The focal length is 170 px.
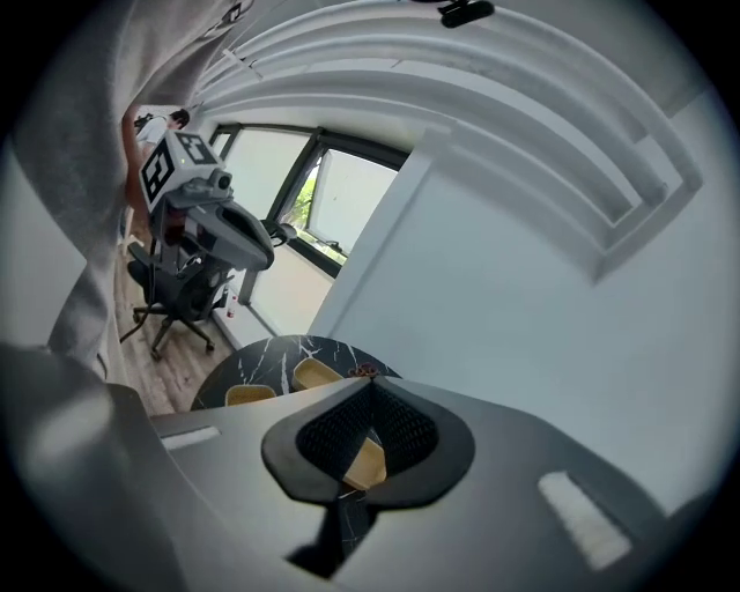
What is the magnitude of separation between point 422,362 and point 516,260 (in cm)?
59.7

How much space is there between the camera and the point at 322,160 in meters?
1.155

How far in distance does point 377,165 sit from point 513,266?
0.983 m

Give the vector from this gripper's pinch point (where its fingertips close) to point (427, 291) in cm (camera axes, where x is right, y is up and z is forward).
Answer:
(24.0, 5.5, 61.8)

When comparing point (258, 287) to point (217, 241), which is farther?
point (258, 287)

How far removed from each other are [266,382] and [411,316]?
1.959ft

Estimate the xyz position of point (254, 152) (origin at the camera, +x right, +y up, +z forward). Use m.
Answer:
(-1.213, 1.448, 1.305)

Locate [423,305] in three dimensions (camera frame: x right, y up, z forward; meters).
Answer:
(0.220, -0.058, 0.734)

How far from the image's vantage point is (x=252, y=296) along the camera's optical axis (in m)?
1.502

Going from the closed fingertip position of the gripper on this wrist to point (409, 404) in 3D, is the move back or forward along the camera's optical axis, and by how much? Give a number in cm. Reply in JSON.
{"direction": "back", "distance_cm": 3.0}

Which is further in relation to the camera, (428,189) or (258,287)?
(258,287)

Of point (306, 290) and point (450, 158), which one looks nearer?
point (450, 158)

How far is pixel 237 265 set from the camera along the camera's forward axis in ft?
0.498

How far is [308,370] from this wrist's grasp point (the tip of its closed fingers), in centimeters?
51.9

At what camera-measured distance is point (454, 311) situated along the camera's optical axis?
0.692 metres

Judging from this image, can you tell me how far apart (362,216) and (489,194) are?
81.3 centimetres

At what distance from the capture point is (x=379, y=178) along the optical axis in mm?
1010

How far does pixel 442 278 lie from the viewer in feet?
2.293

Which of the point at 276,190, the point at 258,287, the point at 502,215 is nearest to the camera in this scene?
the point at 502,215

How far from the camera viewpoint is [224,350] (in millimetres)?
1050

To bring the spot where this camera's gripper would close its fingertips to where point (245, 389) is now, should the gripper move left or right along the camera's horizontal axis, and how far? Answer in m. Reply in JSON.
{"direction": "left", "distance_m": 0.285}

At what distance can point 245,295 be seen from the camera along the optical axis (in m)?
1.436

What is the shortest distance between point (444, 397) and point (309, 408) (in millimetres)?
65

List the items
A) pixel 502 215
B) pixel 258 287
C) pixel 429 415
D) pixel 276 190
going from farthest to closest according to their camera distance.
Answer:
1. pixel 258 287
2. pixel 276 190
3. pixel 502 215
4. pixel 429 415

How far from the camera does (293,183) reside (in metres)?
1.157

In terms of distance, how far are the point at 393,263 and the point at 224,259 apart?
670 millimetres

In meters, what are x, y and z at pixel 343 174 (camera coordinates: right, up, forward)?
(-0.205, 0.850, 1.107)
